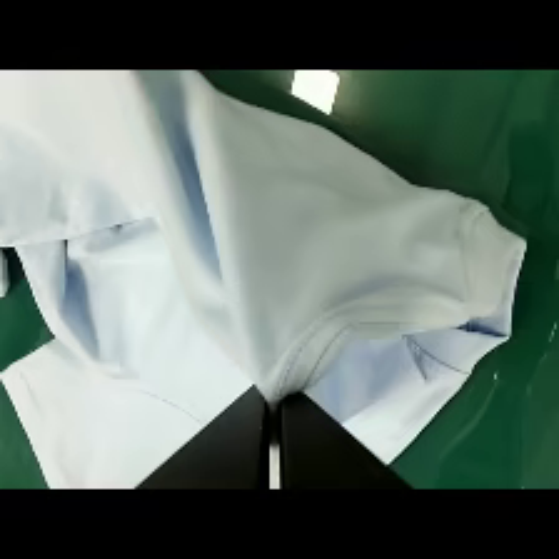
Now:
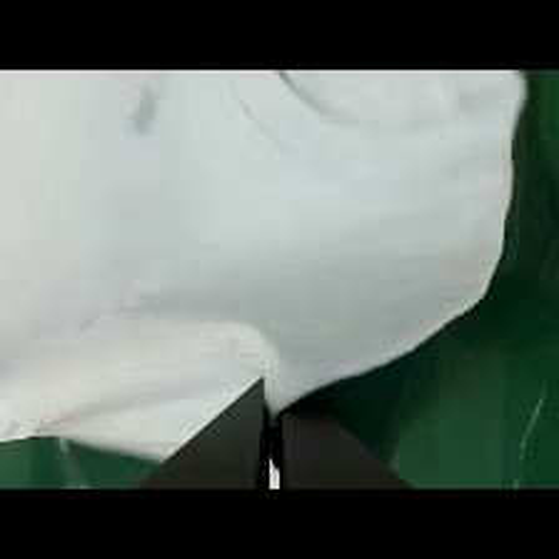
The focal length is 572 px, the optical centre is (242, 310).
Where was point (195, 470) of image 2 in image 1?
on the gripper
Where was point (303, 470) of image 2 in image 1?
on the gripper
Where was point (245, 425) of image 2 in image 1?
on the gripper
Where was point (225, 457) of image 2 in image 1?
on the gripper
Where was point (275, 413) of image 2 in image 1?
on the gripper
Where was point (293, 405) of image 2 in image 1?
on the gripper
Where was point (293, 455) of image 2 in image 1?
on the gripper
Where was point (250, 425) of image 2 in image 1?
on the gripper
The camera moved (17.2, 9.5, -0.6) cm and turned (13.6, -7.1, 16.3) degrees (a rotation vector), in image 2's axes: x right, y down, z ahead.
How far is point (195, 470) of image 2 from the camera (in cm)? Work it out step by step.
In image 1: it moves with the camera, so can't triangulate
Estimated depth ~ 11.0 cm
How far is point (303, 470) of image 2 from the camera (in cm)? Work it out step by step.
In image 1: it moves with the camera, so can't triangulate
Estimated depth ~ 11.1 cm
